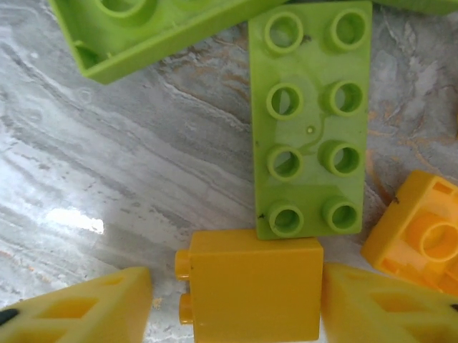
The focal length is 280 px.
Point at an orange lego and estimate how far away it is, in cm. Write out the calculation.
Pixel: (249, 282)
Endpoints: (189, 286), (321, 286)
Span in pixels = 321 - 189 = 132 px
Physical span: about 3.8 cm
Depth = focal length * physical span / span in pixels = 280 * 3.8 / 132 = 8.1 cm
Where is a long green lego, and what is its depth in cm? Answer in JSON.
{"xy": [310, 121], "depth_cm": 7.5}
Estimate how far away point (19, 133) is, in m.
0.083
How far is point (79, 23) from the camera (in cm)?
6.5
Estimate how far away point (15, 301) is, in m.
0.096
